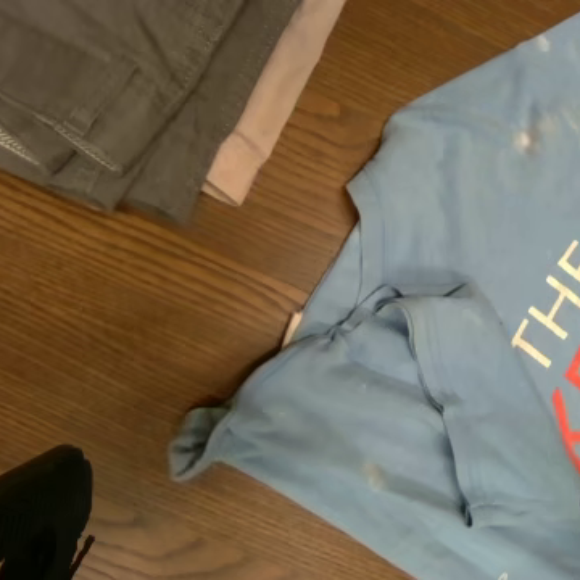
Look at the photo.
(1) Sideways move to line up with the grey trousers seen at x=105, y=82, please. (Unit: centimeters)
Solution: Left by 11.4 centimeters.
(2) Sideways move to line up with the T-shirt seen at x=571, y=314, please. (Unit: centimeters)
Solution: Right by 15.6 centimeters.
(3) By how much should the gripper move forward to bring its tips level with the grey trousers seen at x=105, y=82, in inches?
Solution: 7.8 inches.
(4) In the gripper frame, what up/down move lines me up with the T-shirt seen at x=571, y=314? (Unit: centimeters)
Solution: Down by 9.9 centimeters.
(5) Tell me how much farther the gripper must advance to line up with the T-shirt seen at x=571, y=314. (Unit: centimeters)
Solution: 24.2 centimeters.
